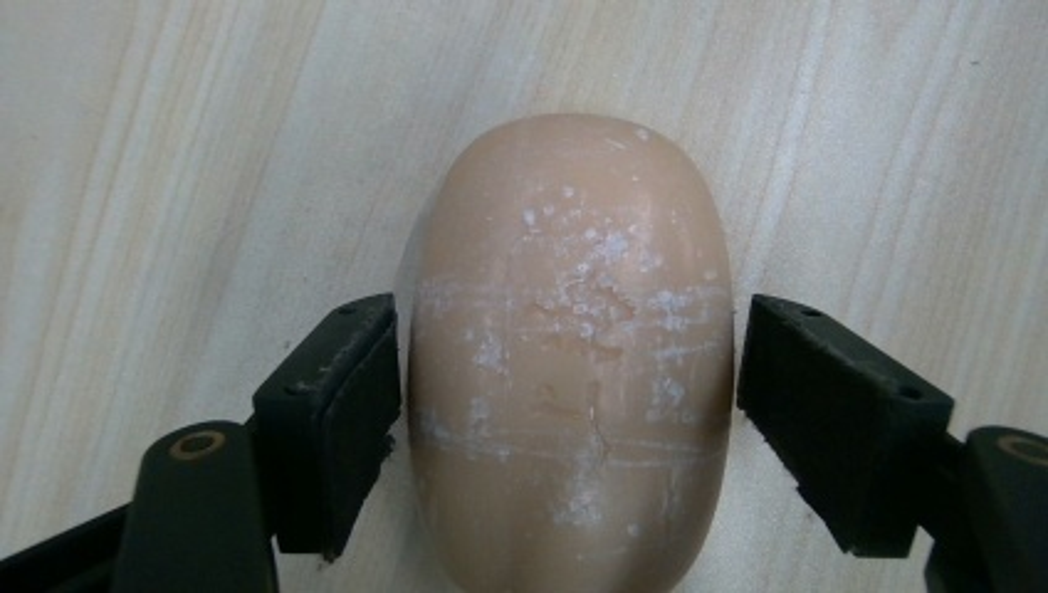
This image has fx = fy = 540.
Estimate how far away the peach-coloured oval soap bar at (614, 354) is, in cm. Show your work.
True size ~ 4.9 cm
Opposite edges: (411, 354), (730, 354)
Size in the image = 730 - 411 = 319 px
Depth = focal length * true size / size in the image = 540 * 4.9 / 319 = 8.3 cm
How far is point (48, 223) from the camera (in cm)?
11.6
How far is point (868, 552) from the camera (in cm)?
6.8
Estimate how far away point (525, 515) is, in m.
0.075
